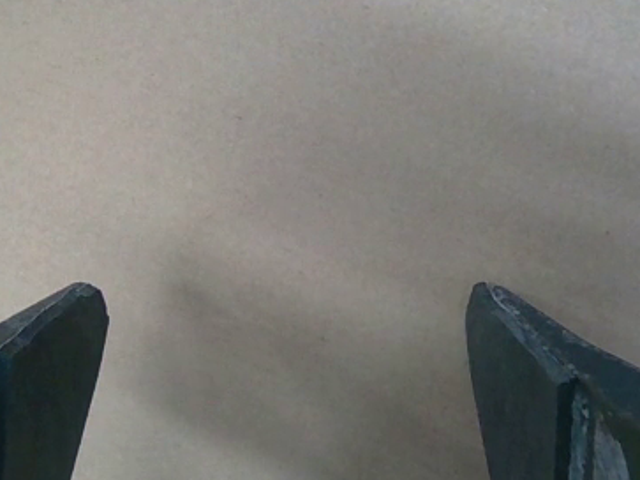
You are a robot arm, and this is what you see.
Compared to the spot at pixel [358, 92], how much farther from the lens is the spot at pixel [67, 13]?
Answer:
1.0in
